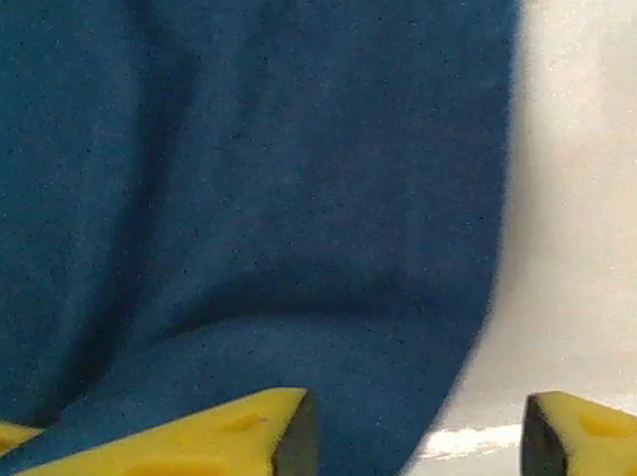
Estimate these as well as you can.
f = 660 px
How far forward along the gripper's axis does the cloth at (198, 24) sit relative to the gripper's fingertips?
Approx. 5 inches

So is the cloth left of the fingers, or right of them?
Left

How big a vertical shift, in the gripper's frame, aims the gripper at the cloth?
Up: 1 inch

